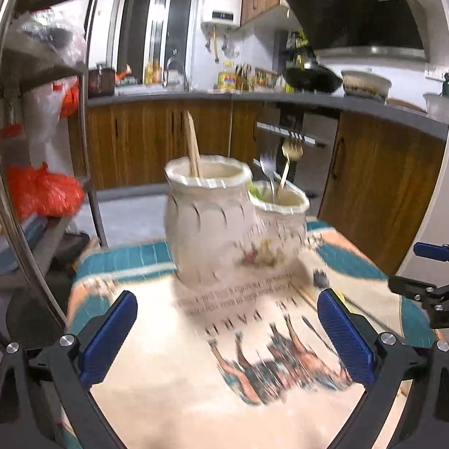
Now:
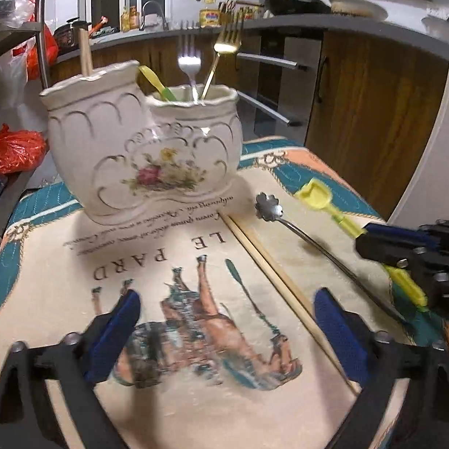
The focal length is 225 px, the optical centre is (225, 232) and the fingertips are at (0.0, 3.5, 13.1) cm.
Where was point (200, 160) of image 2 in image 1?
[286, 249]
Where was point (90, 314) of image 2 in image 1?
[213, 360]
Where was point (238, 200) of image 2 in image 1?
[298, 274]
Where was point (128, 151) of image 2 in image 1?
[244, 241]
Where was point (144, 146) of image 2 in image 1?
[252, 237]
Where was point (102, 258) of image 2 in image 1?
[211, 318]
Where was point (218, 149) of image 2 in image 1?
[297, 241]
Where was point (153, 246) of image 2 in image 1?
[249, 309]
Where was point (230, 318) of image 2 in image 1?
[314, 353]
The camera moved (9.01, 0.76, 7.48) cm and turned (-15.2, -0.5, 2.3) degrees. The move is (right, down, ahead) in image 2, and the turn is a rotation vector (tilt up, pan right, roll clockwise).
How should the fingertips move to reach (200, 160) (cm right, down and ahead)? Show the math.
Match in image 1: (286, 249)
Lens distortion: small
Without the rotation = (286, 249) rotated by (15.2, 0.5, -2.3) degrees = (289, 186)
Parallax in x = 289 - 200 = 89 px
Pixels from centre = 289 - 225 = 64 px
Depth = (focal length * move right - pixels from centre * move ahead) / parallax = (225 * 9.01 - 64 * 7.48) / 89 = (2027.25 - 478.72) / 89 = 1548.53 / 89 = 17.4 cm
Right of the camera ~ -2.0 cm
Down from the camera ~ -5.8 cm
Offset = (right, down, depth) - fingertips = (-2.0, -5.8, 17.4) - (0.0, 3.5, 13.1) = (-2.0, -9.3, 4.3) cm
Between the fingers? no
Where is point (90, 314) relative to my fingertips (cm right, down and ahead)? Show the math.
Match in image 1: (213, 360)
Lens distortion: too large to triangulate
Estimated depth ~ 13.0 cm
Right of the camera ~ -9.6 cm
Down from the camera ~ 5.8 cm
Offset = (right, down, depth) - fingertips = (-9.6, 5.8, 13.0) - (0.0, 3.5, 13.1) = (-9.6, 2.3, -0.1) cm
Between the fingers? no
